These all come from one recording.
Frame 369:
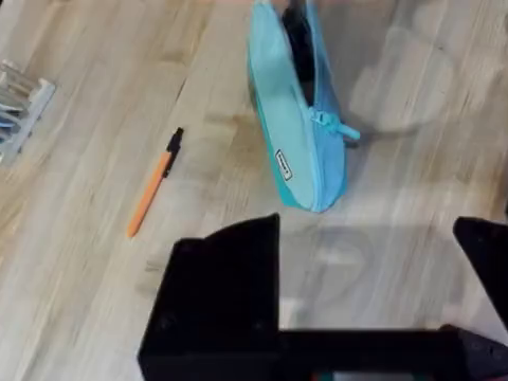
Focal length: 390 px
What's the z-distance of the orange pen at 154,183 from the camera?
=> I'd estimate 480 millimeters.
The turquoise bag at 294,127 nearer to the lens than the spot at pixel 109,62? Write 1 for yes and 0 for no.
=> 1
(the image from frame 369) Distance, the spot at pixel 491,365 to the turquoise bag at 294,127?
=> Roughly 306 millimeters.
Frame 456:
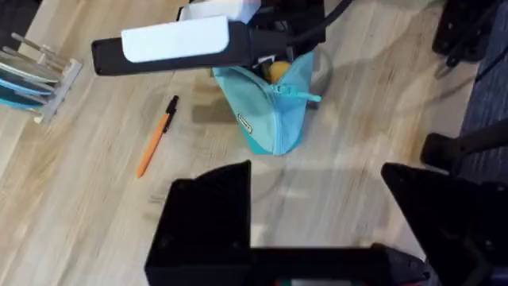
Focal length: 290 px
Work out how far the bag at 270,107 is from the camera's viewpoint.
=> Looks like 374 millimeters.
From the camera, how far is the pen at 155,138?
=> I'd estimate 469 millimeters.
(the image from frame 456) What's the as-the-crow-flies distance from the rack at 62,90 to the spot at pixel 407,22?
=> Somewhere around 585 millimeters.
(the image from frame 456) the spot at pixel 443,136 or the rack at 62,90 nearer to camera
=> The spot at pixel 443,136, I think.
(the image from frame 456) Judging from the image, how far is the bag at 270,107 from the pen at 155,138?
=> 207 millimeters or so.
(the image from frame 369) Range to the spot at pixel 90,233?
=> Its depth is about 491 millimeters.
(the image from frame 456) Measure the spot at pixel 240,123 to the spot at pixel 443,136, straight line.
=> Close to 289 millimeters.
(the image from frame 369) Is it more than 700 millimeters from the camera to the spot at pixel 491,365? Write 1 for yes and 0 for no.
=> 0
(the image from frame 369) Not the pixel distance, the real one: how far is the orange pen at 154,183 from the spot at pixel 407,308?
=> Estimated: 326 millimeters.
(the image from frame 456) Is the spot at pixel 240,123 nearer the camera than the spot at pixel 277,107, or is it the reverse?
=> It looks like the spot at pixel 277,107 is nearer.
